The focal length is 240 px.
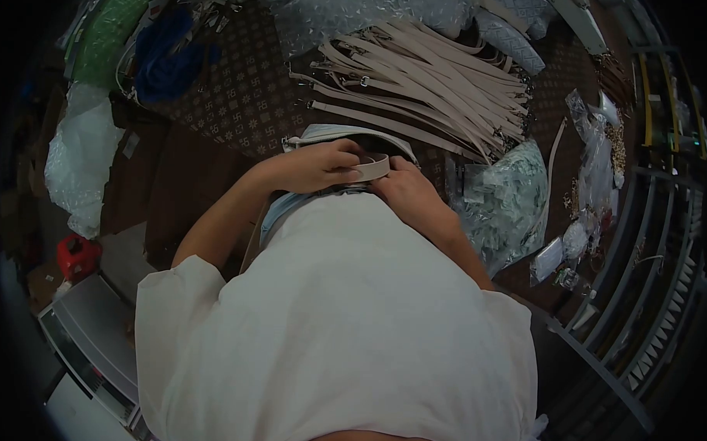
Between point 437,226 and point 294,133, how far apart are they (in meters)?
0.369

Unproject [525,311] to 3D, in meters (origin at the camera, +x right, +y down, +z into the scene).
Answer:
(0.224, 0.119, 0.233)

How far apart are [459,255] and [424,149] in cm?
31.5

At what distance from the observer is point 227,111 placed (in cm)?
45.7

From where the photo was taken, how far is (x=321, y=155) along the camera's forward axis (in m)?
0.268

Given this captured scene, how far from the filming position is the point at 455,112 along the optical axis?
0.455 m

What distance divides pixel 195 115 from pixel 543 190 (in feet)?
2.946

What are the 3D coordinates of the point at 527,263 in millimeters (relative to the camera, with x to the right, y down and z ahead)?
(537, 132, 579)

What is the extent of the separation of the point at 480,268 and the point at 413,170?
17.5 cm

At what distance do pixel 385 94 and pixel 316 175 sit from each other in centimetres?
30.5

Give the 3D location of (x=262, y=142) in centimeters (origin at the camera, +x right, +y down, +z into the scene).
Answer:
(-20.3, -17.5, 48.1)

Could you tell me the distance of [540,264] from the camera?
56.7 centimetres

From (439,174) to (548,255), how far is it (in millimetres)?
473

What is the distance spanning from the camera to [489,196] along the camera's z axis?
481 millimetres

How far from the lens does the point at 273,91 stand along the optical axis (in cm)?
45.7

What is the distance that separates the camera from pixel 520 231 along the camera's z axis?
483mm

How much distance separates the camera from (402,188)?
299 millimetres

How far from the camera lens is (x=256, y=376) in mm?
116
